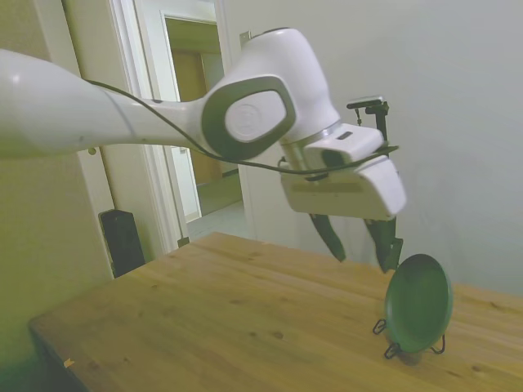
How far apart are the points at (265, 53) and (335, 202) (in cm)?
21.3
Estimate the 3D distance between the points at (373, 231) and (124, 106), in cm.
36.4
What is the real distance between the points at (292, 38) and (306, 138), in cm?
11.6
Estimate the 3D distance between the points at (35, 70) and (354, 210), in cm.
38.0
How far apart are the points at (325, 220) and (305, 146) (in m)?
0.154
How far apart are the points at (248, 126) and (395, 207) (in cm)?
19.4
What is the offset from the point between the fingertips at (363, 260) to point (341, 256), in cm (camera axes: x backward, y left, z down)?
-3.1, 2.6, 0.0
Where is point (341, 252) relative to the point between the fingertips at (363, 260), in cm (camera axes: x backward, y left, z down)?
-3.2, 2.5, -0.7
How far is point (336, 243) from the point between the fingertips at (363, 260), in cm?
4.9
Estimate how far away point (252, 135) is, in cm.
35.7
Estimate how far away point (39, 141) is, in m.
0.311
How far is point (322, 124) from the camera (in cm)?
39.3
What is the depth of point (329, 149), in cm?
37.8
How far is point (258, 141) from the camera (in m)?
0.360
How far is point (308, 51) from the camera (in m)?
0.382
